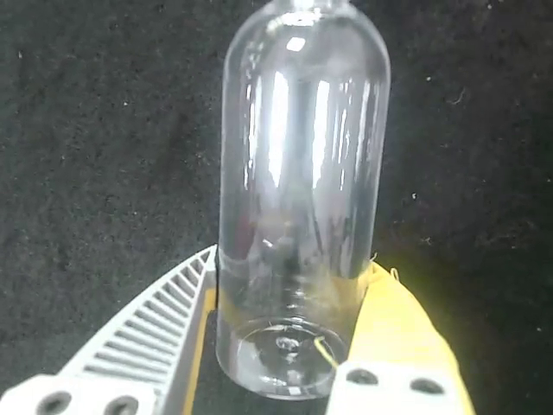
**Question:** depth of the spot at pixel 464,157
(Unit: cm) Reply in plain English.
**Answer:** In this image, the depth of the spot at pixel 464,157 is roughly 13.0 cm.

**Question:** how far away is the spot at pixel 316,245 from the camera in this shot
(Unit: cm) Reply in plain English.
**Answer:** From where the picture was taken, the spot at pixel 316,245 is about 10.3 cm away.

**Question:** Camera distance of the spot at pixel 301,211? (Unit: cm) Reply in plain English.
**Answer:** The camera is separated from the spot at pixel 301,211 by 10.2 cm.

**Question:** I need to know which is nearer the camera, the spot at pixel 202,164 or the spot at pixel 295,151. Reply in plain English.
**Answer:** For the spot at pixel 202,164 versus the spot at pixel 295,151, closer to the camera is the spot at pixel 295,151.

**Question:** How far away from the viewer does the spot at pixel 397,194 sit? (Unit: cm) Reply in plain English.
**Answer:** From where the picture was taken, the spot at pixel 397,194 is about 13.4 cm away.

